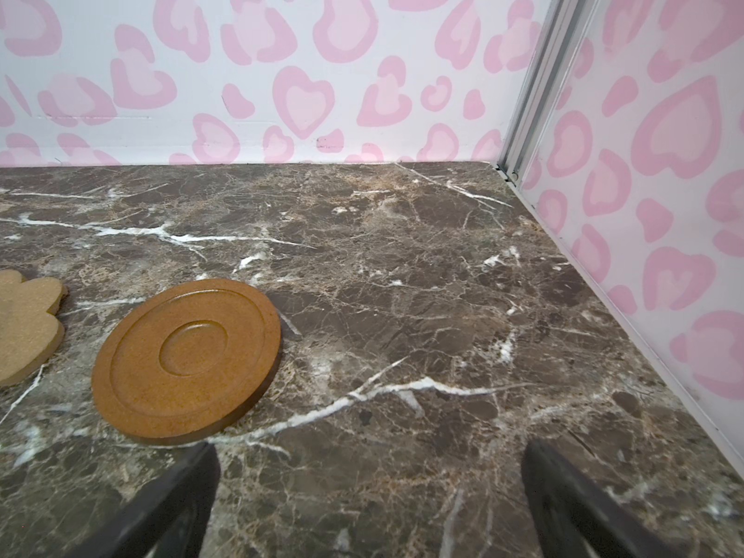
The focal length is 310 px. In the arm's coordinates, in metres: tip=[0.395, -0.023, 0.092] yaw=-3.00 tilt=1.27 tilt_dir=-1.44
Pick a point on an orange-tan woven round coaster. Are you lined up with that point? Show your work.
Orange-tan woven round coaster: pixel (187, 361)
Spot straight below the gripper: (358, 521)
Offset right in the image ~ -0.108 m
Offset up in the image ~ 0.075 m
Image right, in the arm's axes = (cos(yaw), sin(yaw)) = (cos(-3.00), sin(-3.00)) = (-0.990, -0.141)
Image up, in the arm's axes = (-sin(yaw), cos(yaw)) = (0.141, -0.990)
Move = offset right * image right + offset up * image up = -0.108 * (-0.990, -0.141) + 0.075 * (0.141, -0.990) = (0.117, -0.059) m
Target = tip + move = (0.395, -0.023) + (0.117, -0.059) = (0.512, -0.082) m
Length of the move = sqrt(0.117**2 + (-0.059)**2) = 0.131 m
Lined up (within 0.02 m)? 0.131 >= 0.02, so no
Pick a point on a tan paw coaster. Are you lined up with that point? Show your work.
Tan paw coaster: pixel (13, 326)
Spot straight below the gripper: (358, 521)
Offset right in the image ~ -0.230 m
Offset up in the image ~ 0.097 m
Image right, in the arm's axes = (cos(yaw), sin(yaw)) = (cos(-3.00), sin(-3.00)) = (-0.990, -0.141)
Image up, in the arm's axes = (-sin(yaw), cos(yaw)) = (0.141, -0.990)
Move = offset right * image right + offset up * image up = -0.230 * (-0.990, -0.141) + 0.097 * (0.141, -0.990) = (0.241, -0.064) m
Target = tip + move = (0.395, -0.023) + (0.241, -0.064) = (0.636, -0.087) m
Length of the move = sqrt(0.241**2 + (-0.064)**2) = 0.249 m
Lined up (within 0.02 m)? 0.249 >= 0.02, so no
